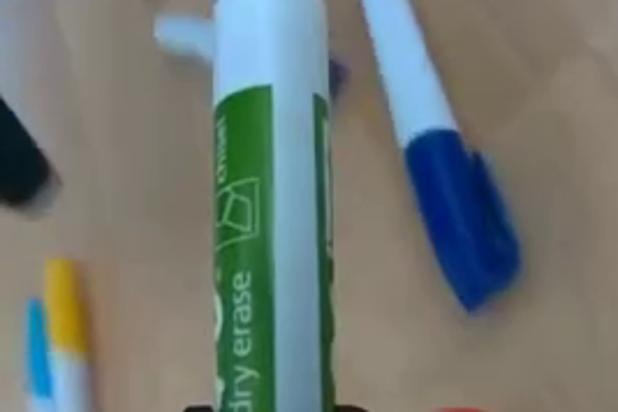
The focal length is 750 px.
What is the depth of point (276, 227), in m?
0.102
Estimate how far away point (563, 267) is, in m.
0.139
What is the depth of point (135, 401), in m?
0.235
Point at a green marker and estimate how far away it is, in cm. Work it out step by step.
Location: (269, 306)
Opposite edges: (216, 349), (332, 349)
Size in pixels = 332 - 216 = 116 px
True size: about 1.5 cm
Distance = focal length * true size / size in pixels = 750 * 1.5 / 116 = 9.7 cm
